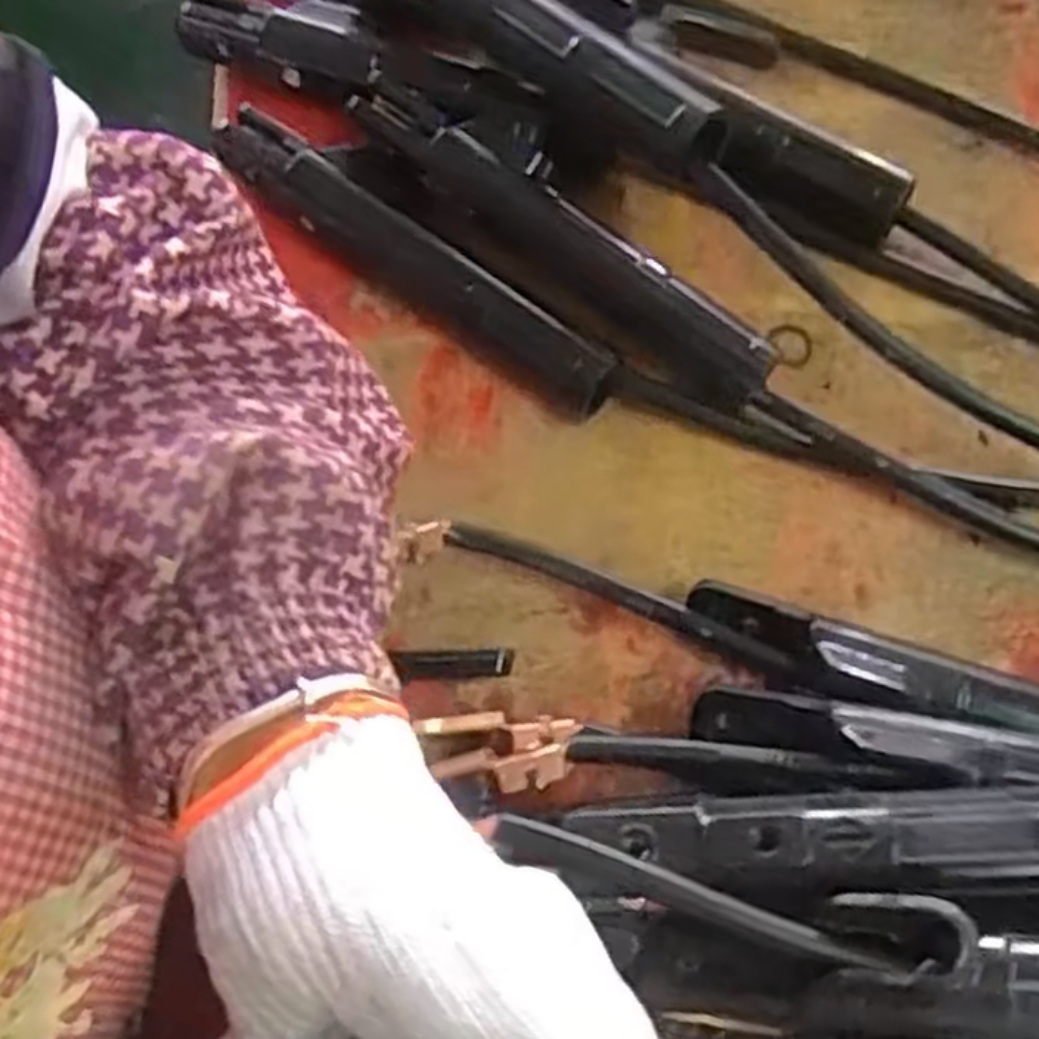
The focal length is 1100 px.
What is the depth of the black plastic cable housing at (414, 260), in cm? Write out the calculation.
Endpoints: (218, 128), (605, 400)
Real size ≈ 18.7 cm
Size in the image = √((605 - 218)² + (400 - 128)²) = 473 px
Depth = focal length × real size / size in the image = 1100 × 18.7 / 473 = 43.5 cm
